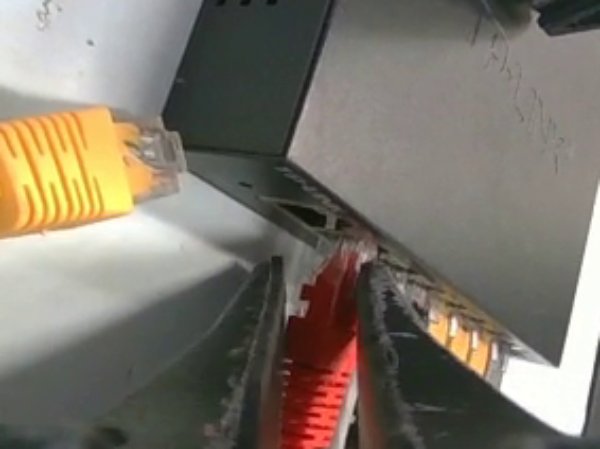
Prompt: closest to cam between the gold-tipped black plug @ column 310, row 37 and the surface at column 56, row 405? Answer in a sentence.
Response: I don't see a gold-tipped black plug.

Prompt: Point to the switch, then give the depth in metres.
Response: column 429, row 37, 0.147 meters

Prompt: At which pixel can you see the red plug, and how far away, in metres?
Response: column 323, row 350, 0.145 meters

